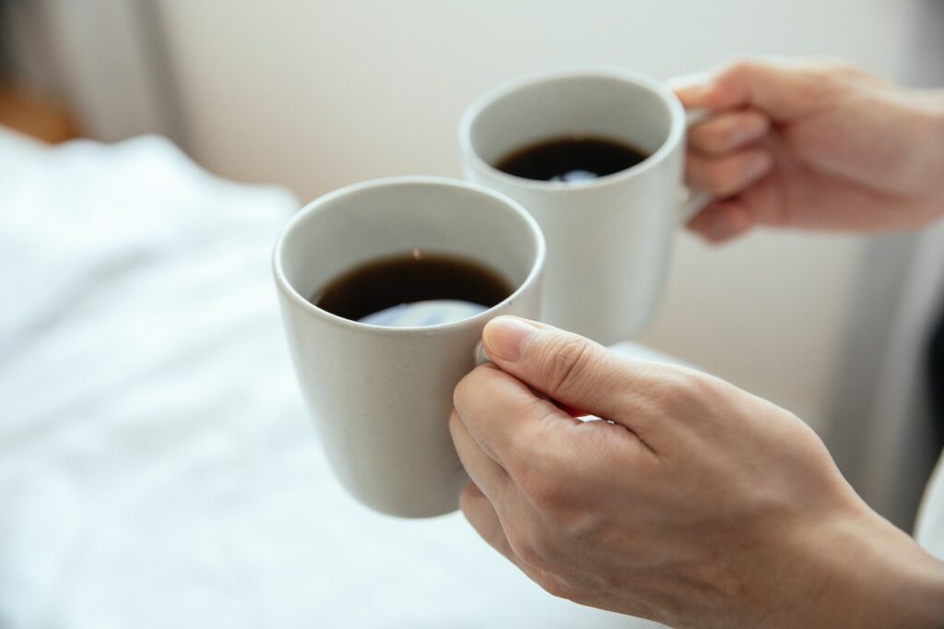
- estimated width of the white ceramic mug at pixel 397,364 (millimetres): 79
- the second white mug at pixel 600,207 physical width (millimetres): 78
- the second white mug at pixel 600,207 → the white ceramic mug at pixel 397,364 length (millimetres): 104
